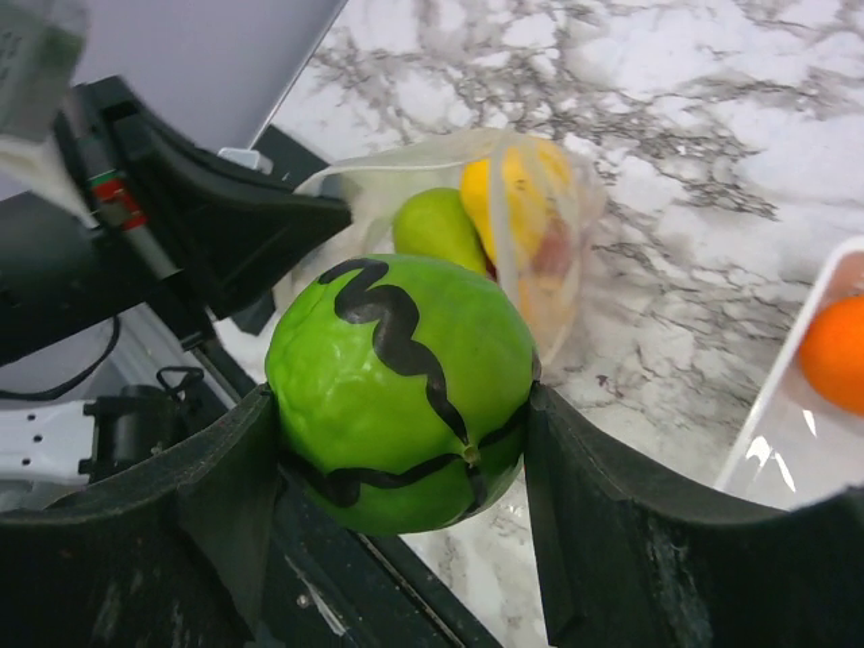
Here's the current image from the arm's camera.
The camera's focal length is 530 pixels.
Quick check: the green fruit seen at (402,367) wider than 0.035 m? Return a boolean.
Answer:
True
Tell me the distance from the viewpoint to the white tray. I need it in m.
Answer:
0.341 m.
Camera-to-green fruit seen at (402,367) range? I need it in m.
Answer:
0.117 m.
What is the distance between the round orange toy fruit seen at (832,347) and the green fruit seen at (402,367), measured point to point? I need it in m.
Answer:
0.288 m.
